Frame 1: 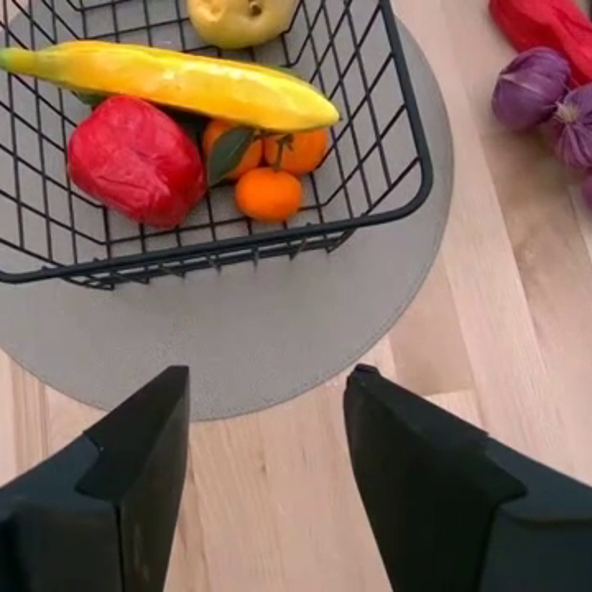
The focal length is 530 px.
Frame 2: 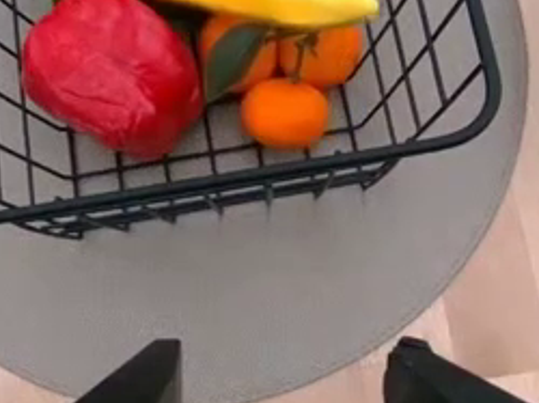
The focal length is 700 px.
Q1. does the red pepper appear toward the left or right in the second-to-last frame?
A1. Left.

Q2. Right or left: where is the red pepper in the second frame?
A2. Left.

